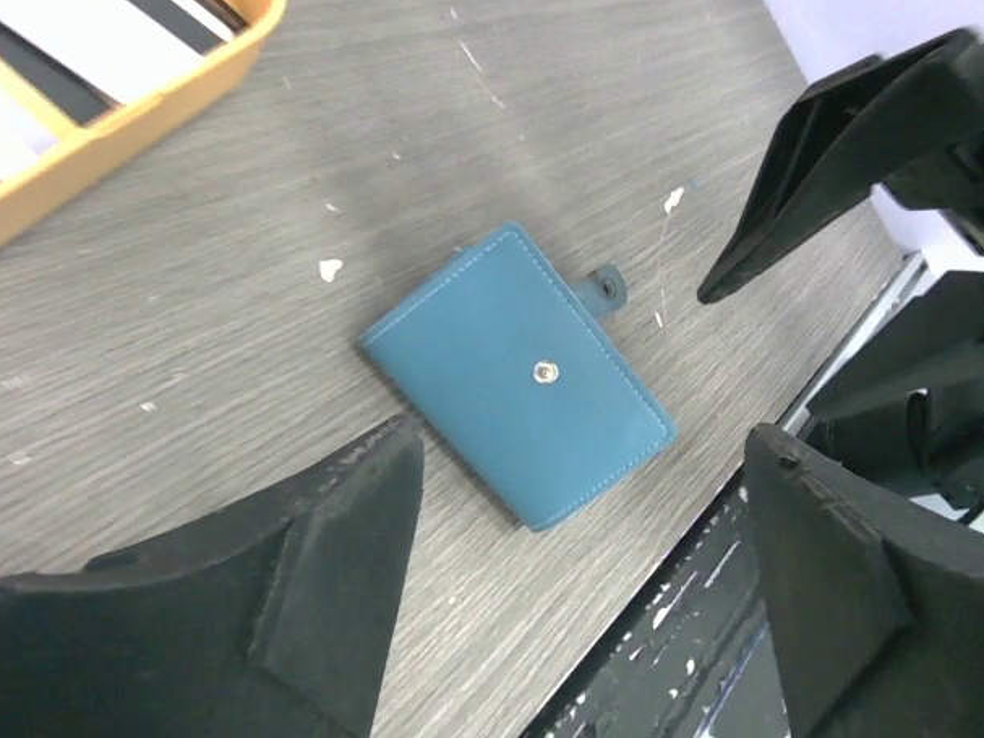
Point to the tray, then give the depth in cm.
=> 149,114, 21.4 centimetres
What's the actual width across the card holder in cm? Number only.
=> 10.2
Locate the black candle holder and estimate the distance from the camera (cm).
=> not in the image
